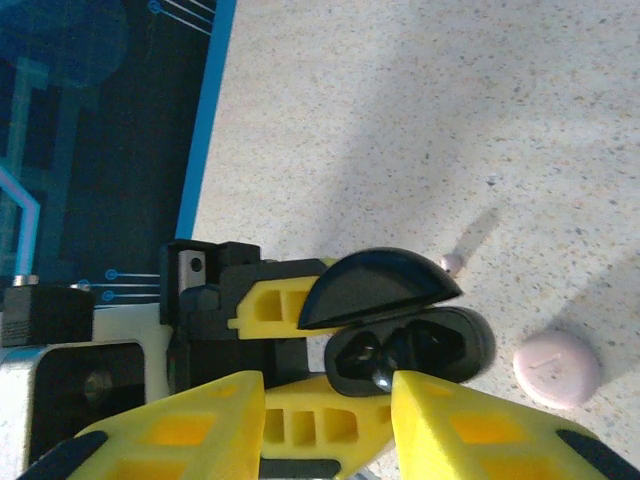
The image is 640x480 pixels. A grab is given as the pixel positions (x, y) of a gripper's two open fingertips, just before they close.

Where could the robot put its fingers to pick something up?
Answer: [[522, 321], [599, 417]]

